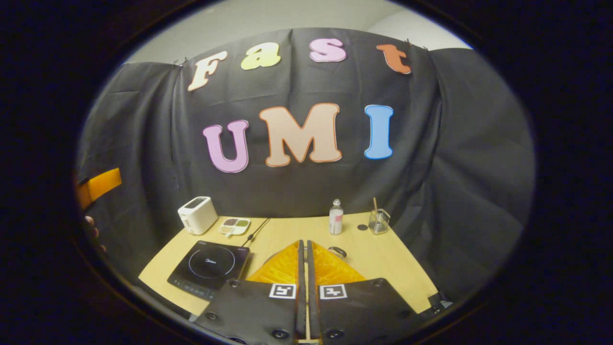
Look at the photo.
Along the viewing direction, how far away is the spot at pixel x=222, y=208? 31.2 in
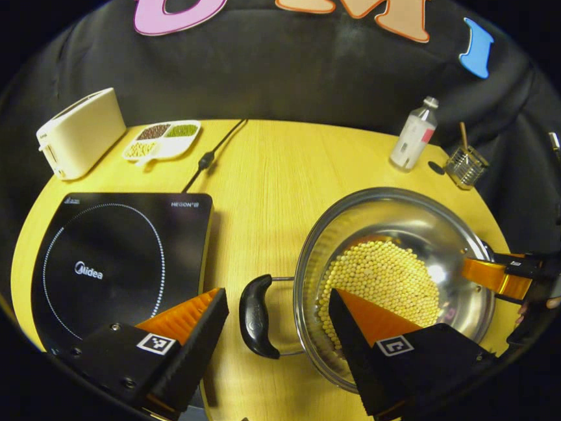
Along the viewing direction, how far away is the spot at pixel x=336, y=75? 13.6 in
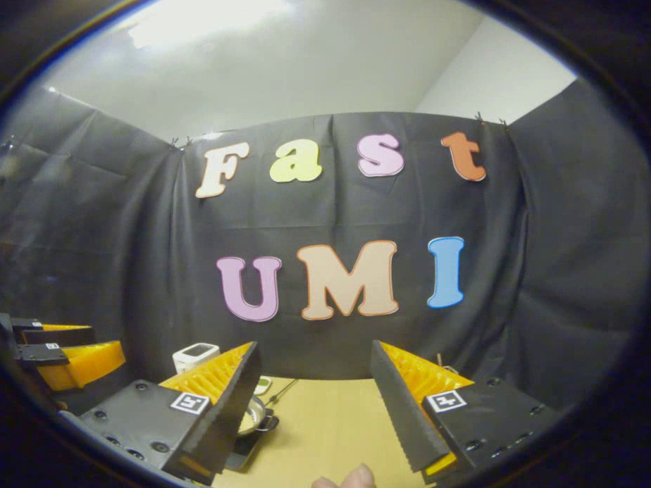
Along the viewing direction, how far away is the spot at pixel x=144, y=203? 30.6 in
